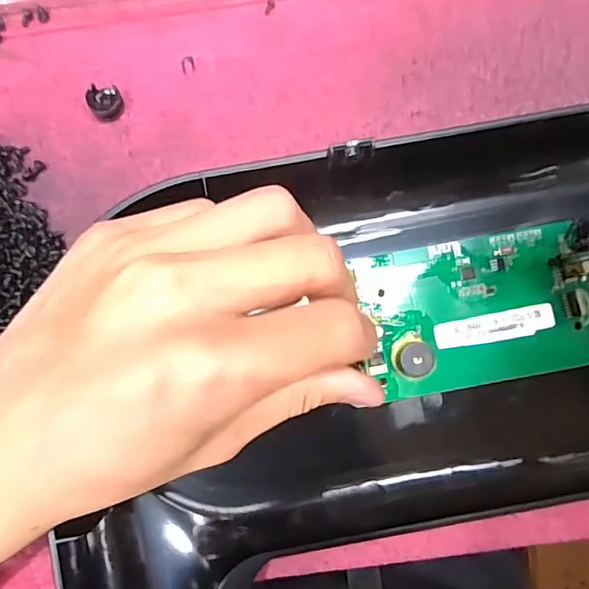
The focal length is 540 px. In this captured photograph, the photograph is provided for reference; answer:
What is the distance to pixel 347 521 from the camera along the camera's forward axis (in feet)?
0.714

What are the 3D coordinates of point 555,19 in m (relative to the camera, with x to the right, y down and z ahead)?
(0.116, -0.123, 0.261)

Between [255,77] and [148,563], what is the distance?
0.212 metres

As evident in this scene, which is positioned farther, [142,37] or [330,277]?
[142,37]

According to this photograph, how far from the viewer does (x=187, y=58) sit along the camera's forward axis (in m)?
0.242

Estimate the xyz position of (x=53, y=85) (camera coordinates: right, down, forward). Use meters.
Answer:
(-0.107, -0.092, 0.235)

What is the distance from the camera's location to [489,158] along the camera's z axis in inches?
10.78

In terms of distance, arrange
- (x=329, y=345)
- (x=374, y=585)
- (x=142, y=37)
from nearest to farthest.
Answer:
(x=329, y=345) < (x=142, y=37) < (x=374, y=585)

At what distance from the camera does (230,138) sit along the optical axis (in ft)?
0.785

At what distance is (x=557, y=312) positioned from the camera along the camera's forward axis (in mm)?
230

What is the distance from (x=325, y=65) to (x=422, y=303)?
11.4 cm

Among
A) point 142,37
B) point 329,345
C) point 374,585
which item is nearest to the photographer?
point 329,345

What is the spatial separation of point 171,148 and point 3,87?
7.9 cm

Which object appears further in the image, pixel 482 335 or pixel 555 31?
pixel 555 31

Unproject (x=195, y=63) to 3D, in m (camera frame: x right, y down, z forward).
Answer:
(-0.045, -0.102, 0.242)

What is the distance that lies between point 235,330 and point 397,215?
133 mm

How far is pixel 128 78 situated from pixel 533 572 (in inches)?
31.00

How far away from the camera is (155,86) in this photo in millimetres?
239

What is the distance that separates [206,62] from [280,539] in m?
0.209

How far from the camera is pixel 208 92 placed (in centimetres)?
24.1

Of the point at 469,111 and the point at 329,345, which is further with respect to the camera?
the point at 469,111

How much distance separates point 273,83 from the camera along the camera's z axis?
0.244 meters

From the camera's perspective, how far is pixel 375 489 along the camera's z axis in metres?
0.221
